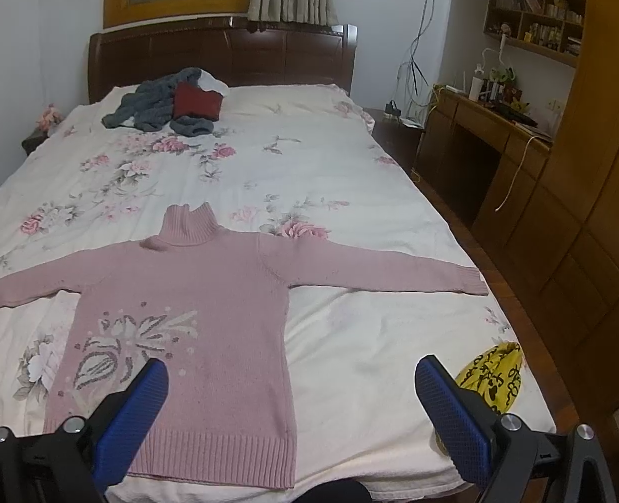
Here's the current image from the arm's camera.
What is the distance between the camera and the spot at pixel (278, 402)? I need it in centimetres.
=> 41.1
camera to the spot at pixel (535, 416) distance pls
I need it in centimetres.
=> 41.8
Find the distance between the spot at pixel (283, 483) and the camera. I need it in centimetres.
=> 32.2
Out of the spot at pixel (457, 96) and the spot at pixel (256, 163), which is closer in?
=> spot at pixel (256, 163)
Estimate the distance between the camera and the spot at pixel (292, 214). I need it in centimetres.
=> 79.2
